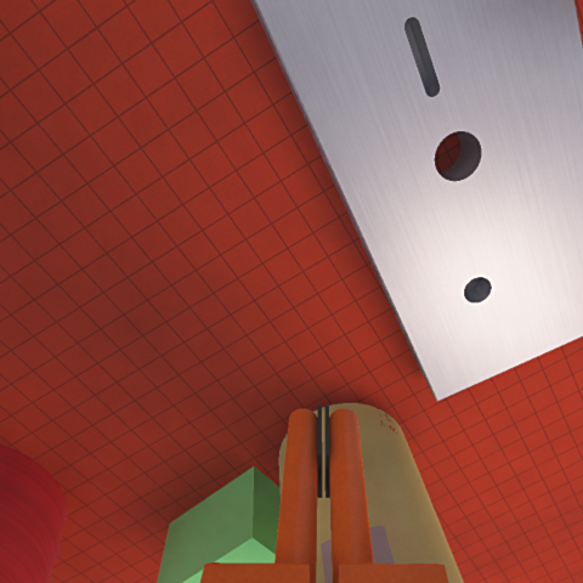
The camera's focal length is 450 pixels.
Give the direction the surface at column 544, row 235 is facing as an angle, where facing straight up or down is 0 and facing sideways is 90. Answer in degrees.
0
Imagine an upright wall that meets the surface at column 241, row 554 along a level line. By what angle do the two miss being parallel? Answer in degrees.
89
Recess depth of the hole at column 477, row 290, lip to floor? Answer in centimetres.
0.9
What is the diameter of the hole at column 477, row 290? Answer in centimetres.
1.0
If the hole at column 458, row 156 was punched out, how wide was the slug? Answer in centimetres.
1.4
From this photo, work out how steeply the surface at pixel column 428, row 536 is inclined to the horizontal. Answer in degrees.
90
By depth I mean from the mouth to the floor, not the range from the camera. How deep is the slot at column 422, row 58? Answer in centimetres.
0.8
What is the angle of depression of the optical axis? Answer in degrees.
66
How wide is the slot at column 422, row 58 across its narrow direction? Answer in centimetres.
0.4
